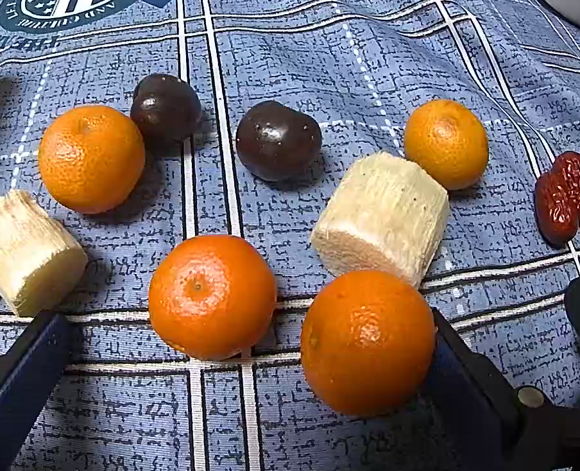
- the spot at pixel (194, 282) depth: 90 mm
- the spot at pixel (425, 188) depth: 112 mm
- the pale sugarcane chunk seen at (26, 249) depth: 87 mm
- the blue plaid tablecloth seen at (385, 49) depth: 179 mm
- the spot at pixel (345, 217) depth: 110 mm
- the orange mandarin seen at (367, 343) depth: 82 mm
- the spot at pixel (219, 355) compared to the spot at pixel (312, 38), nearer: the spot at pixel (219, 355)
